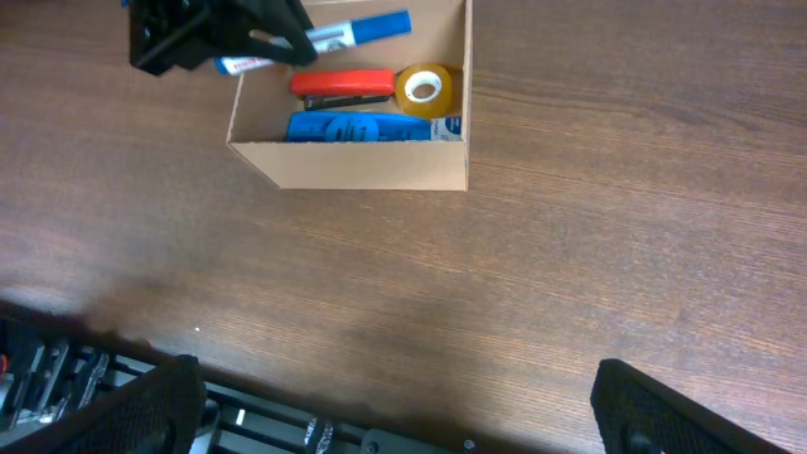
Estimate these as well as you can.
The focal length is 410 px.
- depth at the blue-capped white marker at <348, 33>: 0.279 m
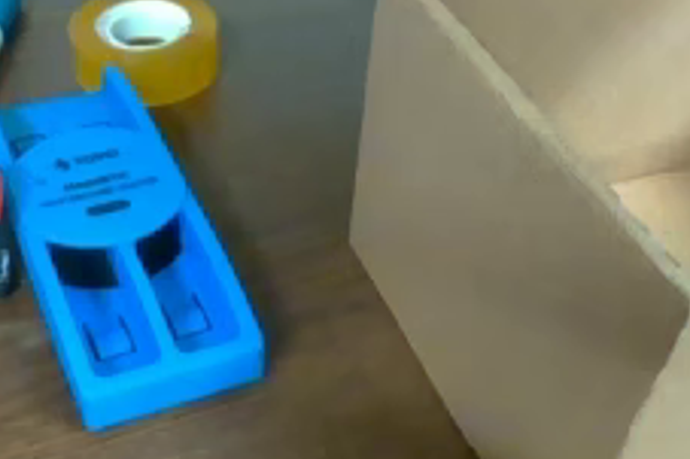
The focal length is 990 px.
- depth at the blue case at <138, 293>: 0.277 m
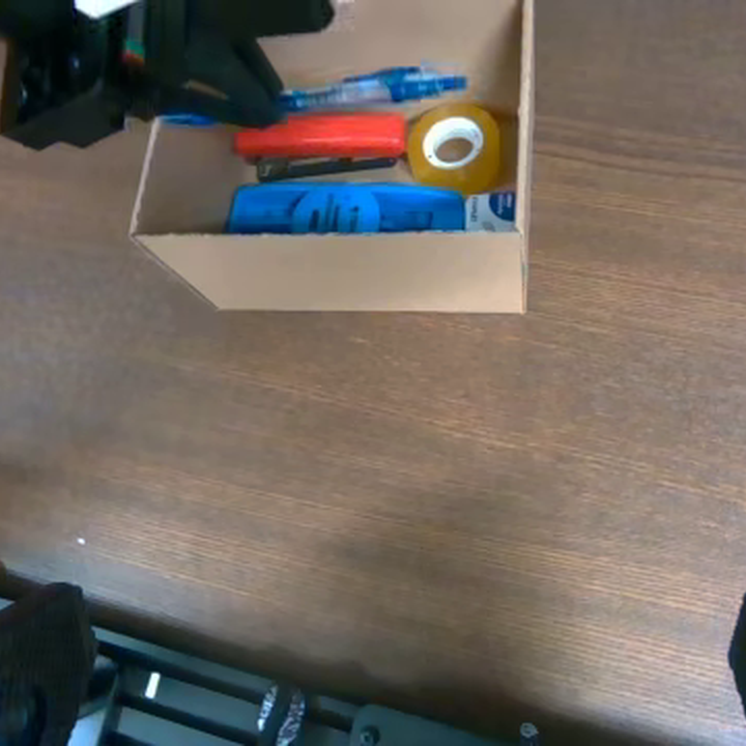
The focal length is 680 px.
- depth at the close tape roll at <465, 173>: 0.403 m
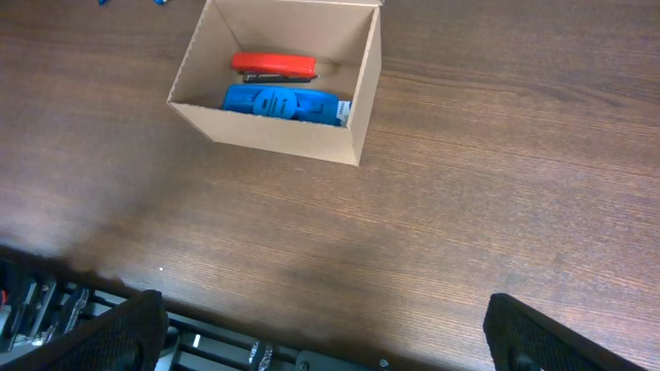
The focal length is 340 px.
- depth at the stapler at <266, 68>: 0.405 m
